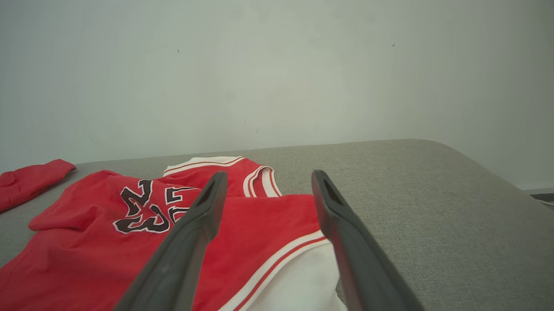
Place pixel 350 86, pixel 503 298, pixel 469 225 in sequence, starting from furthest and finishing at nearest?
1. pixel 350 86
2. pixel 469 225
3. pixel 503 298

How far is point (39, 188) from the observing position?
32.7 cm

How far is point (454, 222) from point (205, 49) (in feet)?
1.882

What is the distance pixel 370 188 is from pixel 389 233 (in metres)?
0.078

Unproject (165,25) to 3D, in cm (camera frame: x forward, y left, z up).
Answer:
(49.4, 26.3, 30.6)

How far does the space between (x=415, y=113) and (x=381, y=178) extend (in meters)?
0.342

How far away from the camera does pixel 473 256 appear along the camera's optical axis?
196 mm

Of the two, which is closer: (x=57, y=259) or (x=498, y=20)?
(x=57, y=259)

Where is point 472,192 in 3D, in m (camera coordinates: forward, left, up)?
(0.282, -0.268, -0.054)

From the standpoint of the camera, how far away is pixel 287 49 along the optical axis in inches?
20.17

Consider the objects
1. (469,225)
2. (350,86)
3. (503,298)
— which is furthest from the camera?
(350,86)

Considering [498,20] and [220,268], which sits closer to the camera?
[220,268]

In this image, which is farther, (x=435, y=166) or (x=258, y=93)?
(x=258, y=93)

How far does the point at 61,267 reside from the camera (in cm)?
20.0

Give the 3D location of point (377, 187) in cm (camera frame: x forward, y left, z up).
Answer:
(29.4, -14.0, -4.7)

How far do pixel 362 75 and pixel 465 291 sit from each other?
0.481m

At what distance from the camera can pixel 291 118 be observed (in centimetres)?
58.1

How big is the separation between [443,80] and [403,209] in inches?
16.80

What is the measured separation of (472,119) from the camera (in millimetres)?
521

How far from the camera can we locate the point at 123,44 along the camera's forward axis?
0.514 m

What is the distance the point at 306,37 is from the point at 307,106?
6.39 inches

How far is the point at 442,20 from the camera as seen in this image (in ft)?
1.477

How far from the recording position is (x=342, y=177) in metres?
0.321
